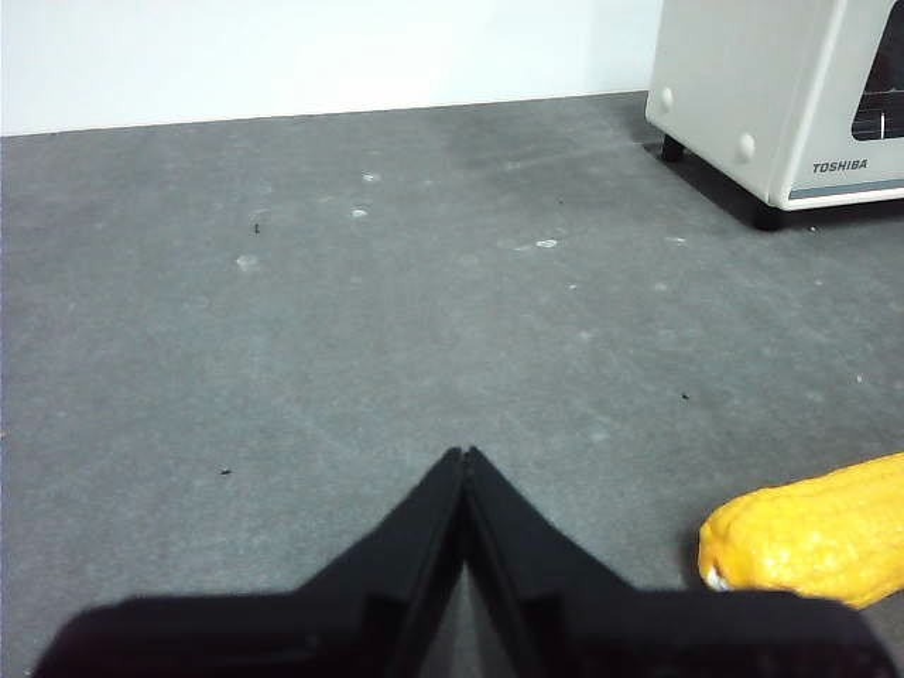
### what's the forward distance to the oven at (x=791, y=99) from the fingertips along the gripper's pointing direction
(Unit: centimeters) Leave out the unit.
32.5

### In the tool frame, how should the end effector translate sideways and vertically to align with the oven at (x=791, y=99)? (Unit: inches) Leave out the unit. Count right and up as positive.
(8.0, 2.8)

